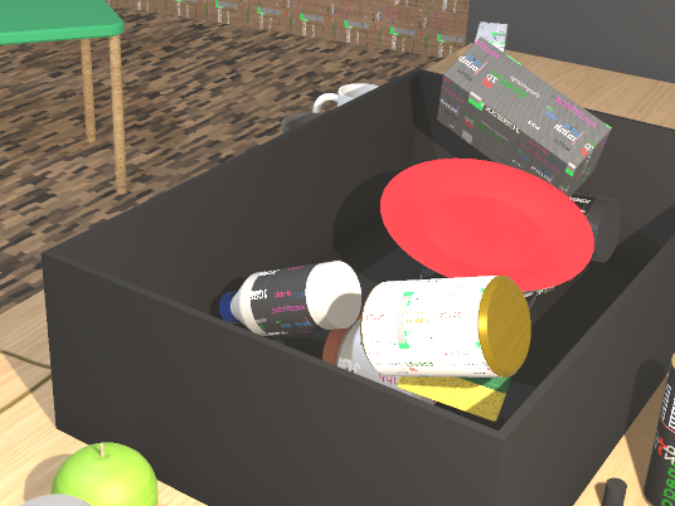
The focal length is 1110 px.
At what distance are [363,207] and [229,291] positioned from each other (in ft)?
0.83

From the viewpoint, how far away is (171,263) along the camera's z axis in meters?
1.01

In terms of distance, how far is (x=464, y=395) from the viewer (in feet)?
2.94

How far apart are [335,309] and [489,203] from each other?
0.728 ft

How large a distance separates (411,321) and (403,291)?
0.03 meters

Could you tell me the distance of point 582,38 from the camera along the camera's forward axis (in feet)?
6.22

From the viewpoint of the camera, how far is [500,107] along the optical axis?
1.11 meters

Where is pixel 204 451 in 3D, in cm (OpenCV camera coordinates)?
(-10.1, 15.1, 84.7)

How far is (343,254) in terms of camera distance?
1.25 metres

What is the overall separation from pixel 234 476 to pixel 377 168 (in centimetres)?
54.4

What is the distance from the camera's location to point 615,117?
1.20 meters

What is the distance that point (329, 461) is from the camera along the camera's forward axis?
77.4cm

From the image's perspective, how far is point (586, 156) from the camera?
108.5cm

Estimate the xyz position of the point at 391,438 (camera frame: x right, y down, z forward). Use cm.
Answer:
(3.5, 12.2, 73.4)

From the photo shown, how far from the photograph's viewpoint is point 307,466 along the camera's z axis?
2.587ft

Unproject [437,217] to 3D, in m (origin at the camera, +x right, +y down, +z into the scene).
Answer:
(0.096, -0.034, 1.065)
